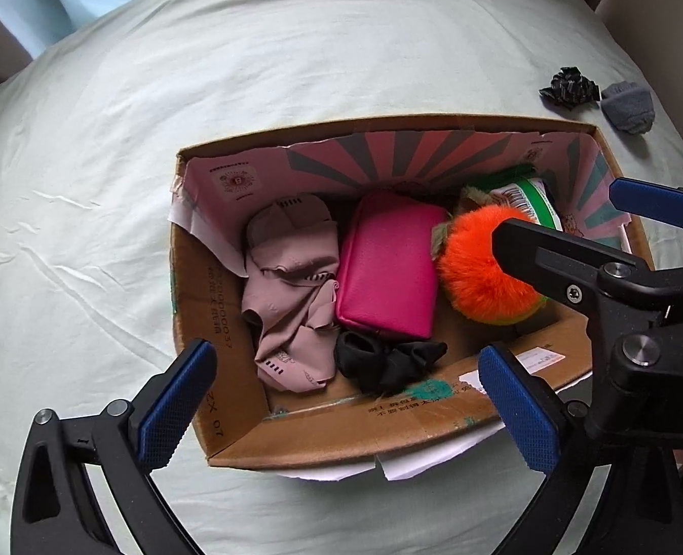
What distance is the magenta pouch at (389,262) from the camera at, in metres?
0.20 m from the camera.

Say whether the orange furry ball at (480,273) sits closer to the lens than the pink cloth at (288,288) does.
Yes.

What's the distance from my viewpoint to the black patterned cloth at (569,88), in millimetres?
Roughly 243 mm from the viewpoint.

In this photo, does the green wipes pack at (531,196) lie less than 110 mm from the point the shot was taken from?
No.

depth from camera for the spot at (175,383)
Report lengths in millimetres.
85 mm from the camera.

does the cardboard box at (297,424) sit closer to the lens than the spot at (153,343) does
Yes.

